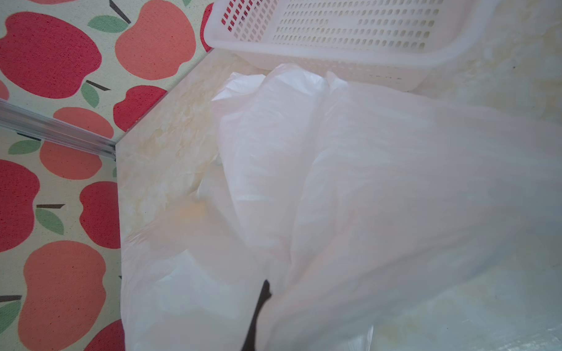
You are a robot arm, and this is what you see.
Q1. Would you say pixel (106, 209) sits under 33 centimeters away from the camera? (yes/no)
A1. No

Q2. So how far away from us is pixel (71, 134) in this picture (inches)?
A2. Roughly 20.7 inches

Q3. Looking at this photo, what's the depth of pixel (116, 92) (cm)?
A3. Roughly 51.3 centimeters

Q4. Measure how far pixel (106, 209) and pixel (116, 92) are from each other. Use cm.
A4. Roughly 28.9 centimeters

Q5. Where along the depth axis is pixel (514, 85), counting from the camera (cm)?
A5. Roughly 23.2 centimeters

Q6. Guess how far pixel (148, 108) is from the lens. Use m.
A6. Roughly 0.579 meters

